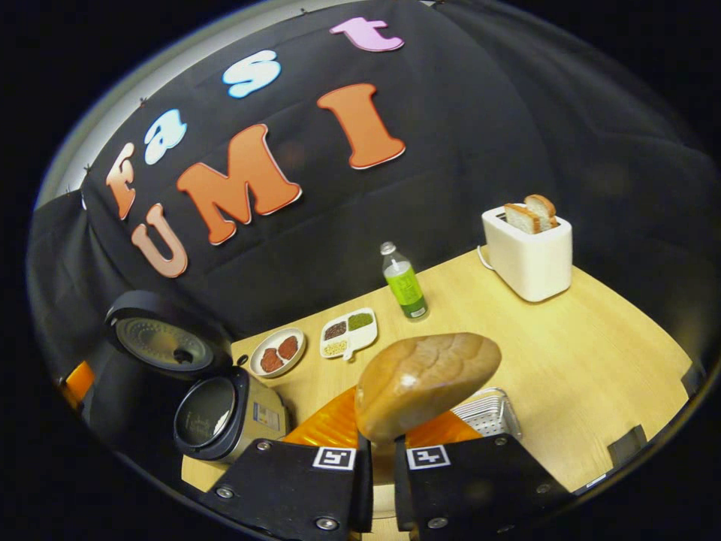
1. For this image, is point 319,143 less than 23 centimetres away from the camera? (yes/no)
no
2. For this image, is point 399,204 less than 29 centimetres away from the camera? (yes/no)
no
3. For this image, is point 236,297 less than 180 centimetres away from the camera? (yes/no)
yes
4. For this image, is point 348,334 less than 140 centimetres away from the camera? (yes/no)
yes
